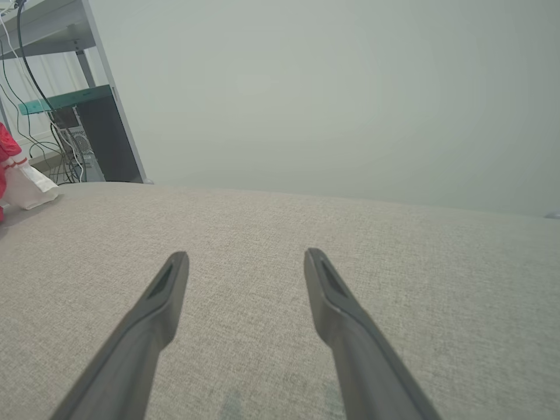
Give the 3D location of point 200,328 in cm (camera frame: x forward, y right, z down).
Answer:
(16.5, -4.8, 7.2)

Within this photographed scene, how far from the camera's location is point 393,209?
0.303 metres

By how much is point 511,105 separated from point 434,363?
483 millimetres

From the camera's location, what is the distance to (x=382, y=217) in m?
0.286

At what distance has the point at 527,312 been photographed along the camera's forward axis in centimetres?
16.8

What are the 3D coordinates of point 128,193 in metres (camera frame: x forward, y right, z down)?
(0.415, -0.229, -0.025)

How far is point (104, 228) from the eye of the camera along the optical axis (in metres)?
0.295

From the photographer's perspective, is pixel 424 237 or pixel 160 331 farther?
pixel 424 237

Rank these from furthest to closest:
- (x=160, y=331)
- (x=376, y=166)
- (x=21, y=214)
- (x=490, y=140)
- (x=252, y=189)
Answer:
(x=252, y=189)
(x=376, y=166)
(x=490, y=140)
(x=21, y=214)
(x=160, y=331)

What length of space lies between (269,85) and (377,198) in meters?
0.311

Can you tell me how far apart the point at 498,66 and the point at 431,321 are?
457 mm

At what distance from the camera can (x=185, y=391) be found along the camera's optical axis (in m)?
0.131

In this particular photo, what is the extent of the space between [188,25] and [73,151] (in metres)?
1.152

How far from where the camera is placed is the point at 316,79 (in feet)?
1.823

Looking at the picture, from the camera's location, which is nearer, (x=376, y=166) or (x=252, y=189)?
(x=376, y=166)

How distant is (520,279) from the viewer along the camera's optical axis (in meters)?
0.194

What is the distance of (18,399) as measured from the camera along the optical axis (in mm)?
129

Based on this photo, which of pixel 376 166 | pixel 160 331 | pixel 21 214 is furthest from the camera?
pixel 376 166

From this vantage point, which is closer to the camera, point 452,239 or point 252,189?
point 452,239

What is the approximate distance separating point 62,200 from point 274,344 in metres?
0.433

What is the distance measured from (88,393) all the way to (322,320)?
62 mm

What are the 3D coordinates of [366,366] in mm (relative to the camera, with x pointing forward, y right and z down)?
(65, 20, 35)

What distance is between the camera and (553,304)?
17.3 centimetres
